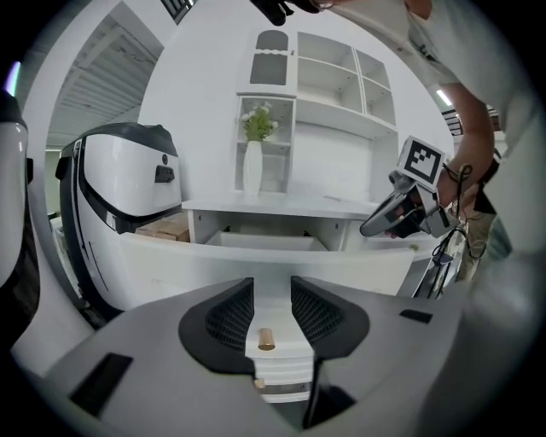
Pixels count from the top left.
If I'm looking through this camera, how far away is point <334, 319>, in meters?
0.063 meters
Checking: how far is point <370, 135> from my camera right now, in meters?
0.704 meters
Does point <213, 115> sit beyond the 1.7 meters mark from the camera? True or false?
False
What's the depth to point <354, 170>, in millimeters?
829 millimeters
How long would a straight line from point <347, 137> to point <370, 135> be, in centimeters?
17.8 centimeters
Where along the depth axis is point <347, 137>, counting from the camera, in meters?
0.770 meters
